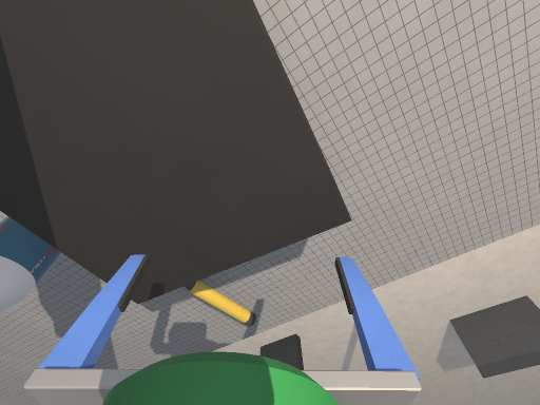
How far to go forward till I'm level with pixel x=270, y=310?
=> 0.131 m
Horizontal alignment with the bottle at pixel x=21, y=263 requires moving which way, left or right?
=> Left
How far are the fingers' ends from the marker at pixel x=222, y=302?
=> 0.223 m
